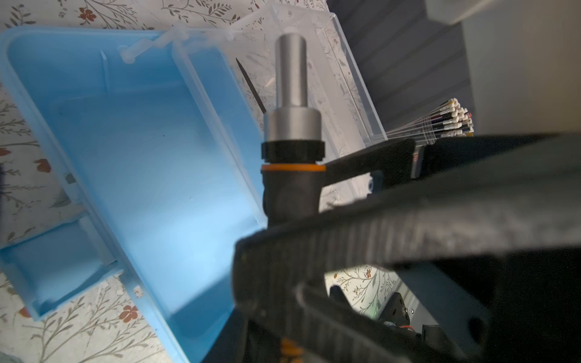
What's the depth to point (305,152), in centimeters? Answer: 6.9
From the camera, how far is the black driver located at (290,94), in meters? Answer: 0.071
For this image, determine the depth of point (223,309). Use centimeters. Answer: 22.8
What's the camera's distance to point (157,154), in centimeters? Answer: 22.0
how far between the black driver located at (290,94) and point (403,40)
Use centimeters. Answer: 57.9
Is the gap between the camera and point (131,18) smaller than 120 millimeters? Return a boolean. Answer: false
